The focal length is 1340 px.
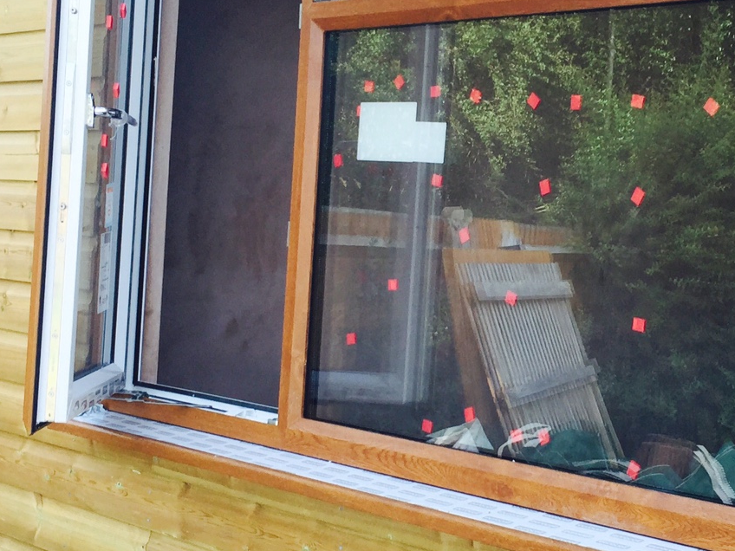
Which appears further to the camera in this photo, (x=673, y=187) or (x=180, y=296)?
(x=180, y=296)

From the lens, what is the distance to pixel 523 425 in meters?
2.86

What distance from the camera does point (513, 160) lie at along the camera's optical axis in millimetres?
2920

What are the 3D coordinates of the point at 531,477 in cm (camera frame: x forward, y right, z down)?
(276, 34, 42)

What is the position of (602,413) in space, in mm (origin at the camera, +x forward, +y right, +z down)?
(2684, 476, 281)

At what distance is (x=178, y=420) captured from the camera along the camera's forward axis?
3769mm

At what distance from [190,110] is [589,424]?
154 inches

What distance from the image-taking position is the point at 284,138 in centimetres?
621

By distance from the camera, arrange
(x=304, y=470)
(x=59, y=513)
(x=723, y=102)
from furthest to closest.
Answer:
(x=59, y=513) → (x=304, y=470) → (x=723, y=102)

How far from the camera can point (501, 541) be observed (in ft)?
8.52

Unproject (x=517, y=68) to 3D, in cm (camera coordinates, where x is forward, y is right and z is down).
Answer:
(289, 32, -45)

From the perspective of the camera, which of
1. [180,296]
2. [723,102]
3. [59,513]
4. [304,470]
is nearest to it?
[723,102]

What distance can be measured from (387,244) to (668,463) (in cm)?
95

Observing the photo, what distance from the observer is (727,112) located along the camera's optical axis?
2.48m

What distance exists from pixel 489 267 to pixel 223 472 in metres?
0.89

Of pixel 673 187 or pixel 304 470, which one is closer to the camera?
pixel 673 187

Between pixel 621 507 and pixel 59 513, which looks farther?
pixel 59 513

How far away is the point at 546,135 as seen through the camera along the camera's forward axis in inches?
112

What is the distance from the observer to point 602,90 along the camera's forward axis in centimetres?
271

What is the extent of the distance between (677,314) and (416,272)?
754mm

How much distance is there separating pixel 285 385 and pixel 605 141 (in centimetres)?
109

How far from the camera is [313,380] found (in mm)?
3349

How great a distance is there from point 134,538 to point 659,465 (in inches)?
71.2
